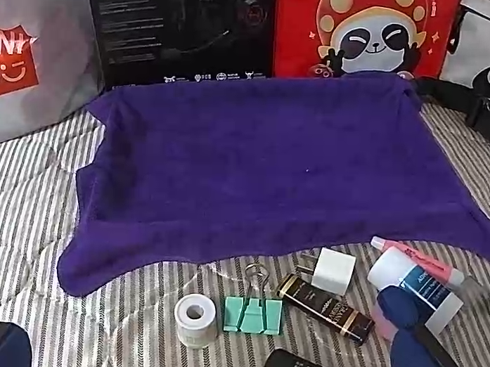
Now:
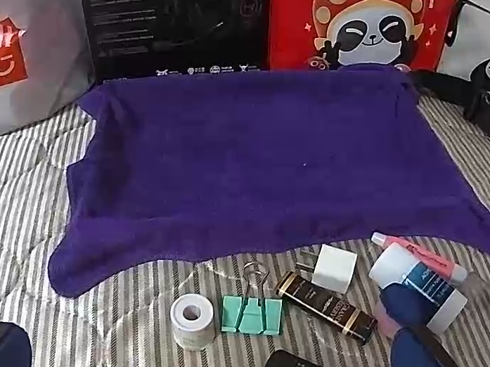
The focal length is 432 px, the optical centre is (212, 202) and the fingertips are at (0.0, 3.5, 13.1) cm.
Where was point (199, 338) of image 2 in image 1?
[201, 337]
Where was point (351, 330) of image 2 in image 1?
[348, 330]
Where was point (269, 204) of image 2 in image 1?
[273, 209]
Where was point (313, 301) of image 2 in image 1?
[313, 302]
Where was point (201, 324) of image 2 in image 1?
[203, 323]
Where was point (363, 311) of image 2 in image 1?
[360, 313]
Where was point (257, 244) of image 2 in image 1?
[260, 247]
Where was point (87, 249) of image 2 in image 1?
[95, 251]
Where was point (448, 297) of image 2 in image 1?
[443, 300]
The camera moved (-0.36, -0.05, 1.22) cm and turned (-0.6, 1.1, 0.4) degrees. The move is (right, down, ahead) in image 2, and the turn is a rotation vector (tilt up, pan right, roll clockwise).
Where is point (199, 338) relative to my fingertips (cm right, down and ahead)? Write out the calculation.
Match in image 1: (201, 337)
Lens distortion: small
Corrected for the turn = (201, 337) rotated by (0.6, -1.1, -0.4) degrees = (194, 332)
Shift in y = 332 − 338 = -6 px, too small to triangulate
Estimated depth ≈ 27.8 cm
Right of the camera ≈ -0.9 cm
Down from the camera ≈ 9.1 cm
Offset = (right, down, depth) − fingertips = (-0.9, 9.1, 27.8) − (0.0, 3.5, 13.1) = (-0.9, 5.6, 14.7) cm
Is that point where the fingertips would close? no
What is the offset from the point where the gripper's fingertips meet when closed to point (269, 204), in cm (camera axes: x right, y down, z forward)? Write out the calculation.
Match in image 1: (273, 209)
Lens distortion: small
Corrected for the turn = (273, 209) rotated by (0.6, -1.1, -0.4) degrees = (265, 204)
Shift in x = 265 − 269 = -4 px, too small to triangulate
Estimated depth ≈ 37.2 cm
Right of the camera = (x − centre x) × depth ÷ focal length = (269 − 212) × 37.2 ÷ 432 = 4.9 cm
Down from the camera = (y − centre y) × depth ÷ focal length = (204 − 202) × 37.2 ÷ 432 = 0.2 cm
Offset = (right, down, depth) − fingertips = (4.9, 0.2, 37.2) − (0.0, 3.5, 13.1) = (4.9, -3.3, 24.1) cm
Is that point where the fingertips would close? no
